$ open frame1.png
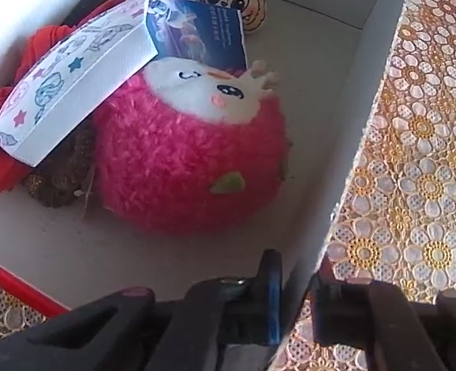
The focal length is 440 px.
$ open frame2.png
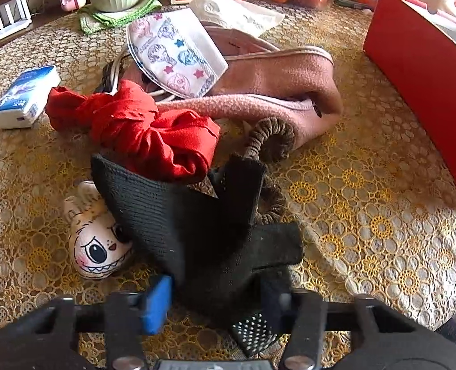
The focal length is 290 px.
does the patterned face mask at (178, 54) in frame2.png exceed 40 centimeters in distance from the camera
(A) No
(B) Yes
(A) No
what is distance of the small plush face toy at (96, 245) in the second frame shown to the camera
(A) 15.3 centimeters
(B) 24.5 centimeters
(A) 15.3 centimeters
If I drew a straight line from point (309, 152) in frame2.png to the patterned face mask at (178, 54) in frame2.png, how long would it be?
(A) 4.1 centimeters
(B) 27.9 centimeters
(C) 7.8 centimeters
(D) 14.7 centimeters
(D) 14.7 centimeters
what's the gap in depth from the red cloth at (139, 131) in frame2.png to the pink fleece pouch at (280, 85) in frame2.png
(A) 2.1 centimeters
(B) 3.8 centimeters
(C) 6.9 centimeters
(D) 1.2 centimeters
(C) 6.9 centimeters
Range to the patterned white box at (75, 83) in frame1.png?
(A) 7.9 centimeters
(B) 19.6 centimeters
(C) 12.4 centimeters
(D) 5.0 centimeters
(B) 19.6 centimeters
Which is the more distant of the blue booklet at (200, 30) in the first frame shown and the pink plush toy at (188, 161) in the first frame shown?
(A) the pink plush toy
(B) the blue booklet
(B) the blue booklet
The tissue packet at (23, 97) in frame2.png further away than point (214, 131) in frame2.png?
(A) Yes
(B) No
(A) Yes
